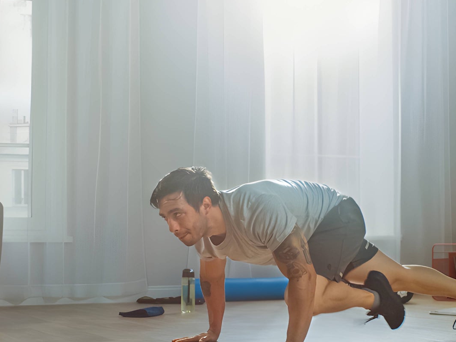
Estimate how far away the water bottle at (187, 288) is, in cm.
364.1
